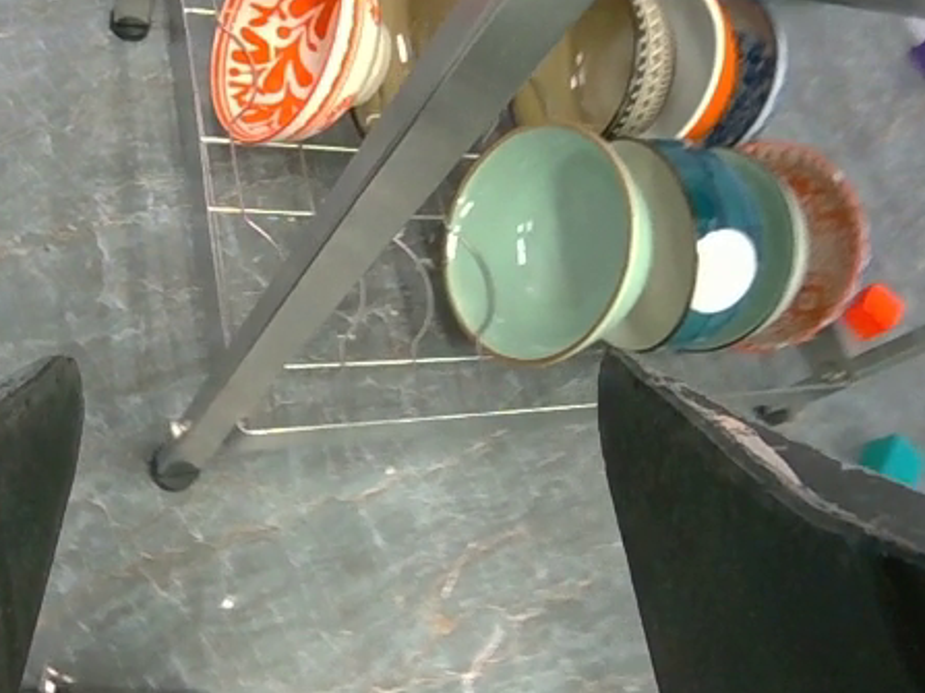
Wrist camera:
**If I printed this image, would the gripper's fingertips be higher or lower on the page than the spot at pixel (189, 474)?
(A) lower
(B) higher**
(B) higher

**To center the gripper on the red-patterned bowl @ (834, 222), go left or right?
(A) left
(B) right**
(B) right

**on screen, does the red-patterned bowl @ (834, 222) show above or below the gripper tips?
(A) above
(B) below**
(A) above

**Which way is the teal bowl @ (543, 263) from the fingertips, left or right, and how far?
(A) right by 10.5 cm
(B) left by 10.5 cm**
(A) right by 10.5 cm

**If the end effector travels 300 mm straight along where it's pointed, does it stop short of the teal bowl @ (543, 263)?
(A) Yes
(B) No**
(B) No

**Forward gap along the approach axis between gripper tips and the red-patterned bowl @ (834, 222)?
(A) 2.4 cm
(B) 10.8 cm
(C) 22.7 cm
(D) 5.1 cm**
(C) 22.7 cm

